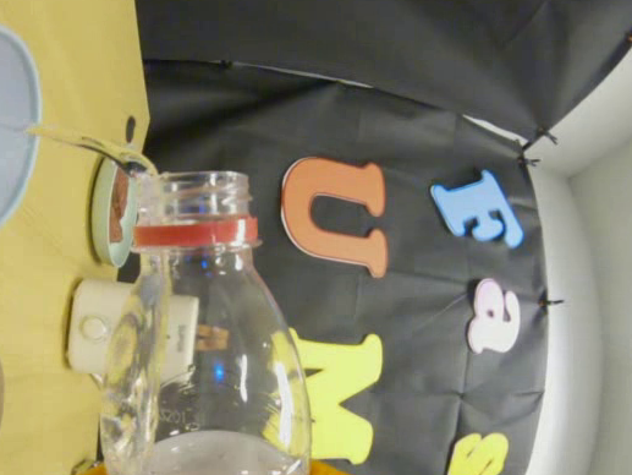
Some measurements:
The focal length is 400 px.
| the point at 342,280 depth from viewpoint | 93.9cm |
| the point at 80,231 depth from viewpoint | 50.3cm |
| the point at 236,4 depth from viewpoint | 82.7cm |
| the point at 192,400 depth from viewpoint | 8.4cm |
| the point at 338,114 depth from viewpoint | 110.3cm |
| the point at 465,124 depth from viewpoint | 136.4cm |
